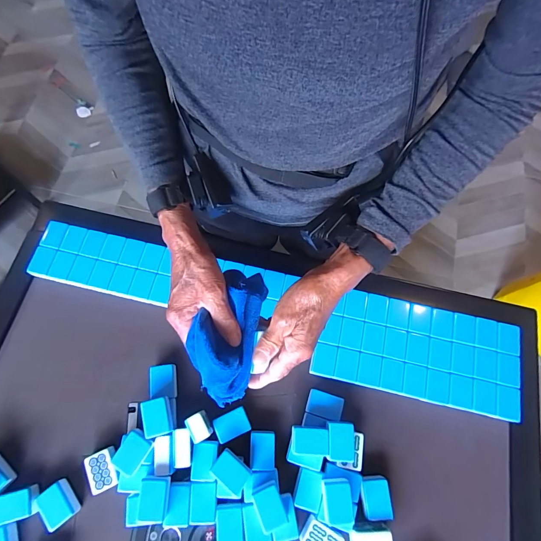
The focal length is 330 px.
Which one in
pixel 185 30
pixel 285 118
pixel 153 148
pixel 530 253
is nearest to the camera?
pixel 185 30

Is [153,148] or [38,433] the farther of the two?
[38,433]

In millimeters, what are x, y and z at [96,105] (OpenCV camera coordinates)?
(-936, -882, 1771)

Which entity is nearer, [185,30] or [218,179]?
[185,30]

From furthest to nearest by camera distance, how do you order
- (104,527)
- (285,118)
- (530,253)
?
(530,253) → (104,527) → (285,118)

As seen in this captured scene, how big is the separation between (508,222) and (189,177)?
1.832 meters

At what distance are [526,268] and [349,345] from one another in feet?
4.924

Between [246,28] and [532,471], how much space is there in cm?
71.6

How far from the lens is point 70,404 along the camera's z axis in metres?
0.539

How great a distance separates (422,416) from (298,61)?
56.8 cm

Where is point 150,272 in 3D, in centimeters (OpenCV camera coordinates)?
(-21.4, 0.5, 58.8)

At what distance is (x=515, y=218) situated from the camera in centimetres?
170.9

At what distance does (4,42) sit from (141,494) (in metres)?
2.718

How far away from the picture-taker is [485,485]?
0.533m

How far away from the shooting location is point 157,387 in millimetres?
521

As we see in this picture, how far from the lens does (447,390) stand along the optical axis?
55.1 centimetres

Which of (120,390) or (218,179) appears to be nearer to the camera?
(218,179)

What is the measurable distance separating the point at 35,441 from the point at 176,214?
0.456 meters

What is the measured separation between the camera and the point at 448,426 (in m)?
0.560

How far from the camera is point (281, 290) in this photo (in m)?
0.592

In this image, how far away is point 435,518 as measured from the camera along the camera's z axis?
51.5 cm

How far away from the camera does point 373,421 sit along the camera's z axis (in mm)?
560

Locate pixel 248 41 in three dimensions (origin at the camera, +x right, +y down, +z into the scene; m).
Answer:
(-0.014, -0.141, 0.209)
